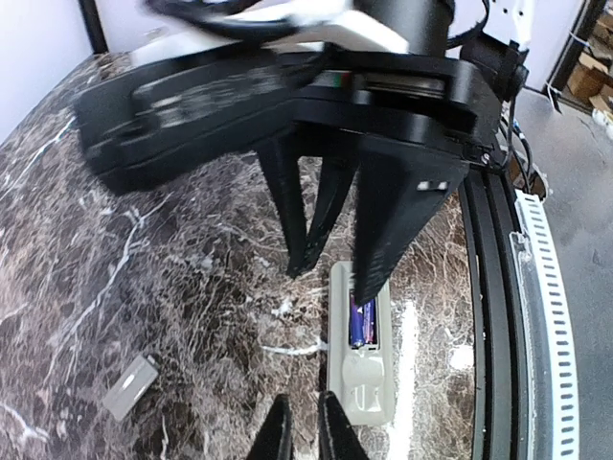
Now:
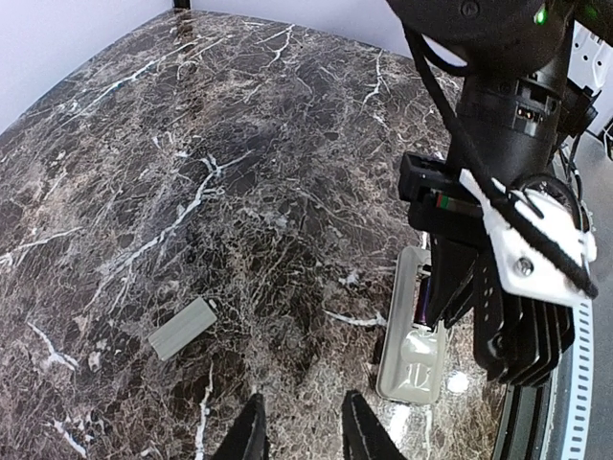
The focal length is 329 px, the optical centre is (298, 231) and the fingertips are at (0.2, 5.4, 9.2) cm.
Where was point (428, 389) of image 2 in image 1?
[380, 409]
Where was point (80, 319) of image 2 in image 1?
[42, 392]
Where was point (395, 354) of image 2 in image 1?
[337, 379]
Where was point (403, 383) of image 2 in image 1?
[349, 409]
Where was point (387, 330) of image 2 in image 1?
[328, 354]
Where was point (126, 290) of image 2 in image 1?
[76, 358]
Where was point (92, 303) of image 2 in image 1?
[49, 375]
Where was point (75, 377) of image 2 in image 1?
[48, 447]
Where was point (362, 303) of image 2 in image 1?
[299, 331]
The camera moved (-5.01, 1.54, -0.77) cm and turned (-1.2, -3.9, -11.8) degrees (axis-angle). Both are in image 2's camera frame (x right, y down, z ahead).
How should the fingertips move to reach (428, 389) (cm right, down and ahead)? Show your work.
Same point in image 1: (380, 409)
Lens distortion: too large to triangulate
Estimated depth ≈ 20.8 cm
Right of the camera ≈ 9.5 cm
Down from the camera ≈ 11.5 cm
Offset = (right, down, depth) − fingertips = (9.5, 11.5, 20.8) − (0.2, 5.4, 9.2) = (9.3, 6.1, 11.6) cm
Between the fingers? no
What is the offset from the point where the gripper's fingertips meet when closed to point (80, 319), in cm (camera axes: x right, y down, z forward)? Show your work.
Same point in image 1: (42, 392)
Lens distortion: too large to triangulate
Estimated depth ≈ 22.8 cm
Right of the camera ≈ -18.3 cm
Down from the camera ≈ 7.4 cm
Offset = (right, down, depth) − fingertips = (-18.3, 7.4, 22.8) − (0.2, 5.4, 9.2) = (-18.5, 2.0, 13.6) cm
Between the fingers? no
